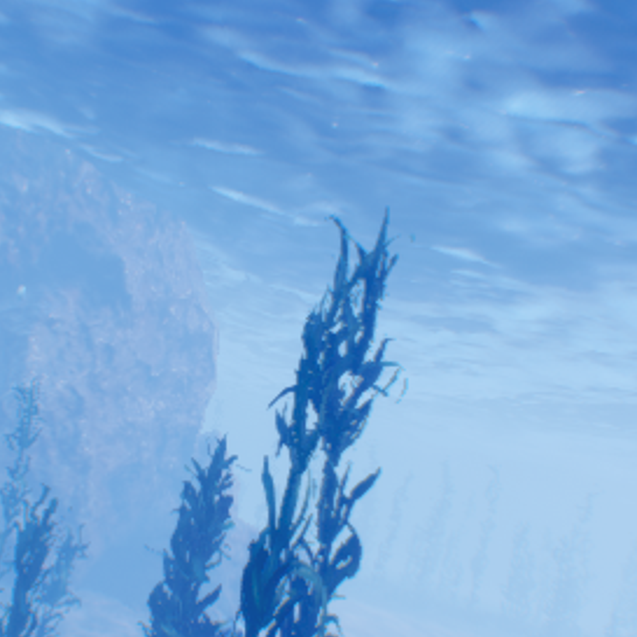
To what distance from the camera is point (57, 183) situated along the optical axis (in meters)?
21.8

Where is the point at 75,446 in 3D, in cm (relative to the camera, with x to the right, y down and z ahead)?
(-699, 370, 2037)

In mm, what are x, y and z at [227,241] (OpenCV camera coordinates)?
(-3484, -2717, 27525)

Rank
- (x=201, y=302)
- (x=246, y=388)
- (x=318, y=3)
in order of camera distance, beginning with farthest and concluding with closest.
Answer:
(x=246, y=388) > (x=201, y=302) > (x=318, y=3)

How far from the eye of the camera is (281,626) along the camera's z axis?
8.26 m

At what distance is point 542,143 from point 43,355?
44.9ft

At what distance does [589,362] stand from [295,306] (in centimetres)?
1278

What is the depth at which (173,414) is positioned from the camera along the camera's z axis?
24826 mm

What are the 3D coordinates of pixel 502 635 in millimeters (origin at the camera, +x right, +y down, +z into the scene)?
(9099, 16137, 37728)

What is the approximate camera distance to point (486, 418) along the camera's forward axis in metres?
55.7

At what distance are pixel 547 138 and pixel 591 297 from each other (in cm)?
999

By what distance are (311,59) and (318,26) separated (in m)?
1.08

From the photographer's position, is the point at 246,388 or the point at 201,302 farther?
the point at 246,388

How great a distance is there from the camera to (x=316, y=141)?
59.6ft

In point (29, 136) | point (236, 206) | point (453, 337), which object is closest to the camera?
point (29, 136)

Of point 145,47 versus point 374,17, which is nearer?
point 374,17

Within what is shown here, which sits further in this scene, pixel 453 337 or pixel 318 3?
pixel 453 337

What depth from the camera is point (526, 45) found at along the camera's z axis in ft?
43.4

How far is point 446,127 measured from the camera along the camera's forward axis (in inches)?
642

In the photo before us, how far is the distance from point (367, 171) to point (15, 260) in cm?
1051

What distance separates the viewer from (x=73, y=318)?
21540 mm

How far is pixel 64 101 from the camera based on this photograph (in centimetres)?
1893

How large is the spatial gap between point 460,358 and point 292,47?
25.2 metres
